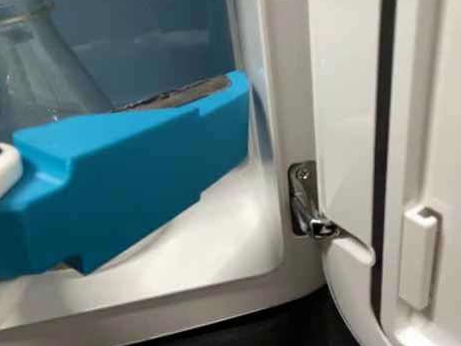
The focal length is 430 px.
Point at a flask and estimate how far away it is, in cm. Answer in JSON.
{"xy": [15, 39], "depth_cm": 17.3}
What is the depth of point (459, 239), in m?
0.116
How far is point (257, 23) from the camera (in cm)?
14.4
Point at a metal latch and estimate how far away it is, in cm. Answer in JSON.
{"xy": [310, 211], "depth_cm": 16.4}
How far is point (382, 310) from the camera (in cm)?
14.7
